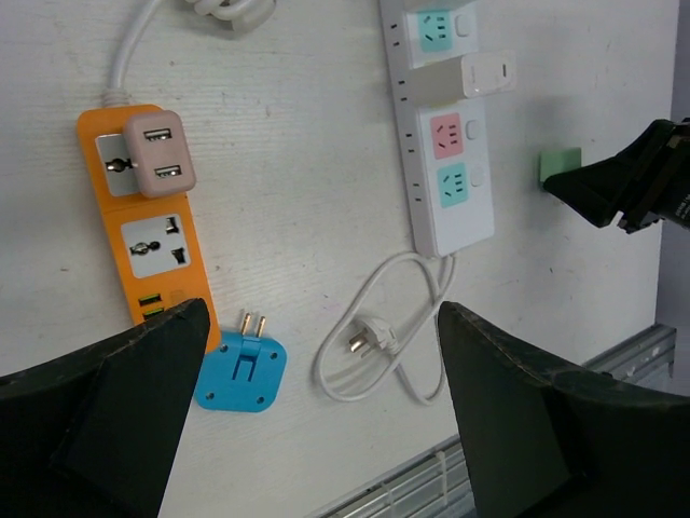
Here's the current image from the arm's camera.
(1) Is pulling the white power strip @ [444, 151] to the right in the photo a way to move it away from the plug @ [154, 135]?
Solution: Yes.
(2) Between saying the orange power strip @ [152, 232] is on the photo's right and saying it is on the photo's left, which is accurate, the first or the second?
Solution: The second.
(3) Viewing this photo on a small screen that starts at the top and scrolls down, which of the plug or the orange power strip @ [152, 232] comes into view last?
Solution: The orange power strip.
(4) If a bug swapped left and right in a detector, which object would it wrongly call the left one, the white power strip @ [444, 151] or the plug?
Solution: The white power strip.
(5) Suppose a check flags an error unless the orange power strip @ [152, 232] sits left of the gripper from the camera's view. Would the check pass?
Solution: Yes.
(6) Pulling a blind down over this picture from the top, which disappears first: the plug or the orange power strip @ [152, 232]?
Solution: The plug.
